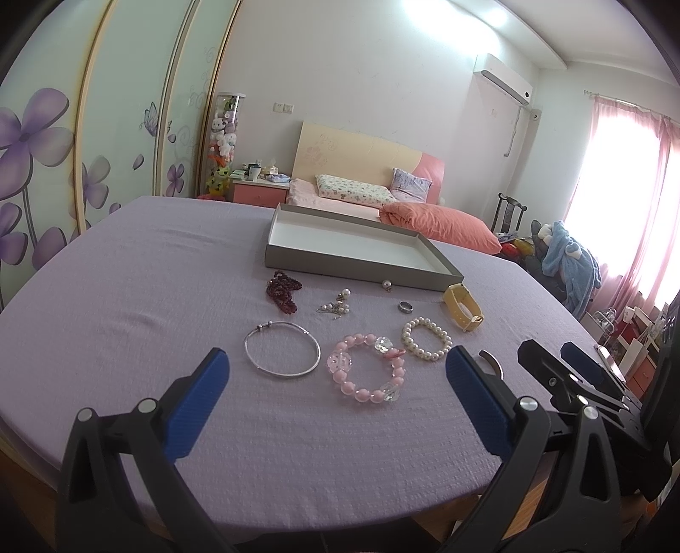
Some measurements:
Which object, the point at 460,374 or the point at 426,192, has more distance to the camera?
The point at 426,192
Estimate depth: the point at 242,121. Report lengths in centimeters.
192 centimeters
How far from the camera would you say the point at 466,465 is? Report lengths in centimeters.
16 centimeters
